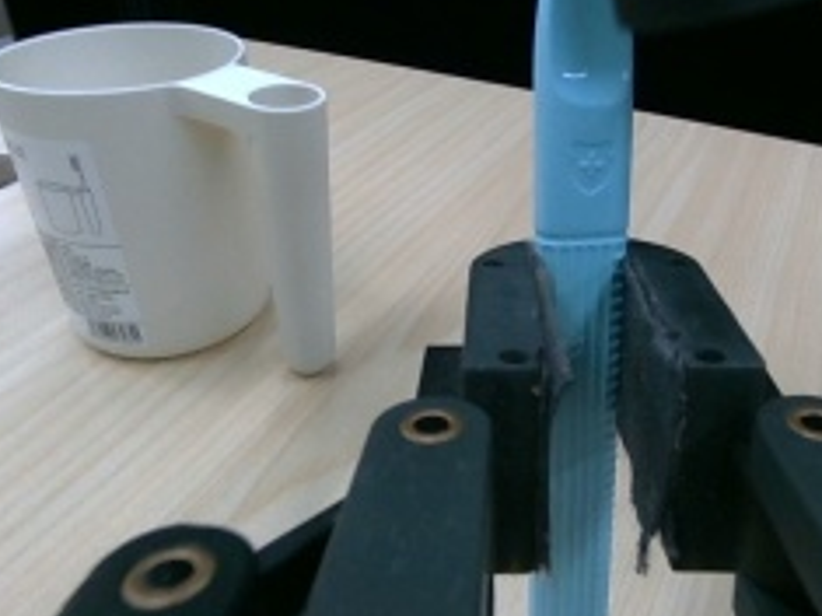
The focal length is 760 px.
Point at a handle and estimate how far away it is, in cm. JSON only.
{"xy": [267, 106], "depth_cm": 21.1}
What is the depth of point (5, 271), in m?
0.301
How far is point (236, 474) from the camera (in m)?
0.218
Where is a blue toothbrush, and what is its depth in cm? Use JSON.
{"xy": [582, 40], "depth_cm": 7.8}
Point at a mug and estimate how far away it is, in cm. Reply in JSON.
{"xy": [166, 138], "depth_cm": 21.6}
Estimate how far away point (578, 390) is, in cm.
9.1
